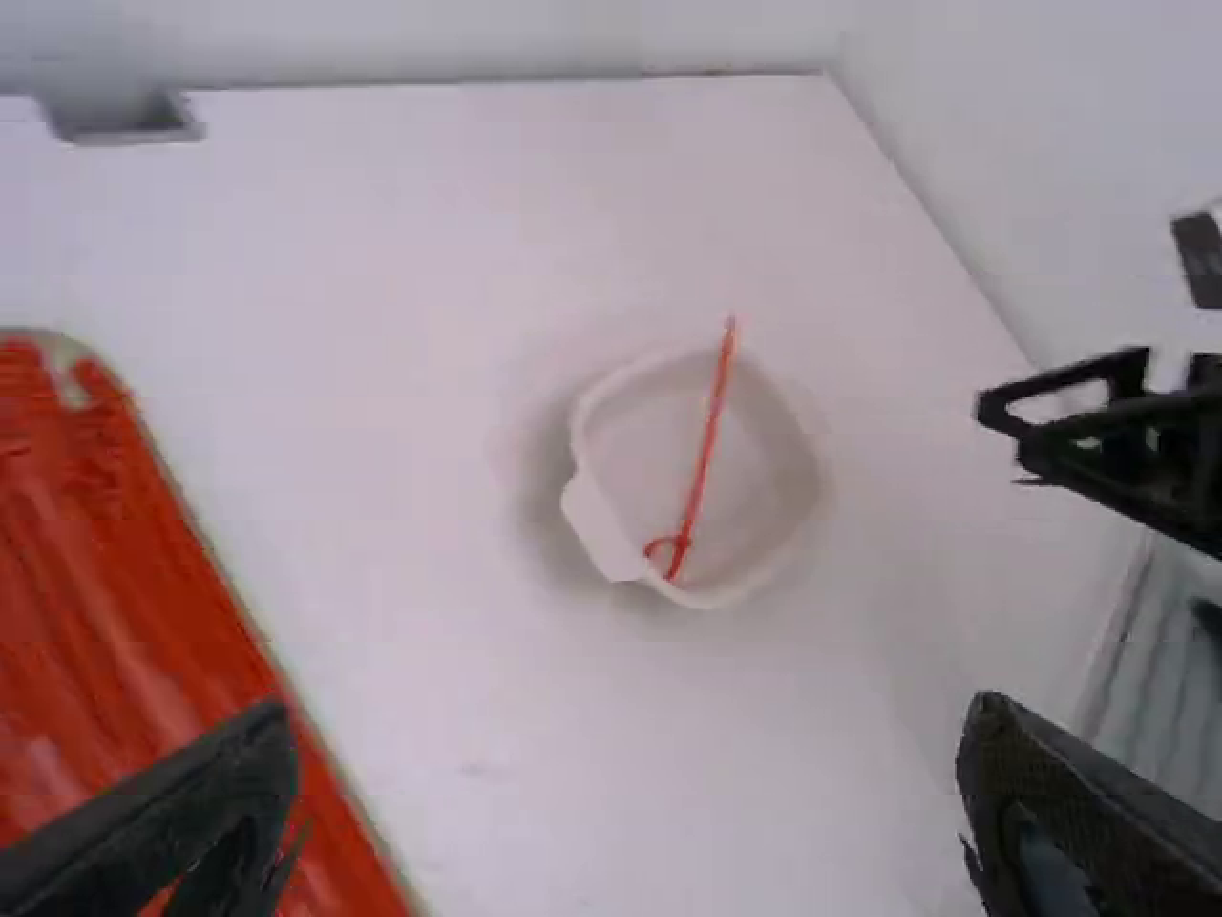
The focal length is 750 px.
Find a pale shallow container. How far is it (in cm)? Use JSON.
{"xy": [638, 425], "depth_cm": 47.8}
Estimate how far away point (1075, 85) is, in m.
0.773
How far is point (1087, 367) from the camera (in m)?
0.349
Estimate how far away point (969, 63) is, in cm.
83.0
